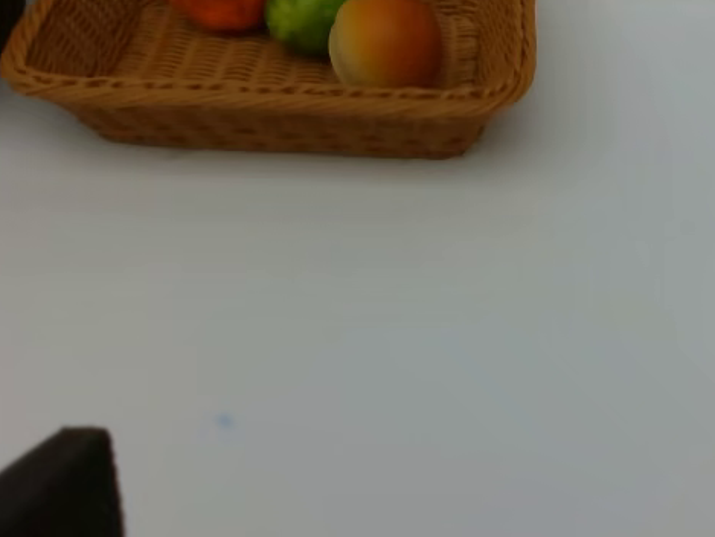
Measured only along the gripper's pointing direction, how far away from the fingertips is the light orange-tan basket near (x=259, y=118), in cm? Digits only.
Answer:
40.5
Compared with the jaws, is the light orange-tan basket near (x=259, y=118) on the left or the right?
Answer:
left
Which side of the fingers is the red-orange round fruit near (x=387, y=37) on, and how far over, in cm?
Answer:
left: 3.2
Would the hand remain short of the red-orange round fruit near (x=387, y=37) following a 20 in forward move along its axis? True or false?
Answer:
False
